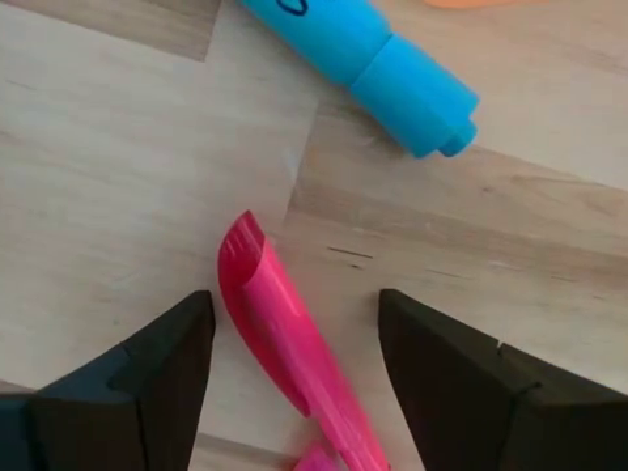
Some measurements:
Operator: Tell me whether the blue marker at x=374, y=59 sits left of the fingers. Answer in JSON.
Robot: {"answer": false}
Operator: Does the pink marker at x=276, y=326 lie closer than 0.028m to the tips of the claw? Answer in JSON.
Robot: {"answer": true}
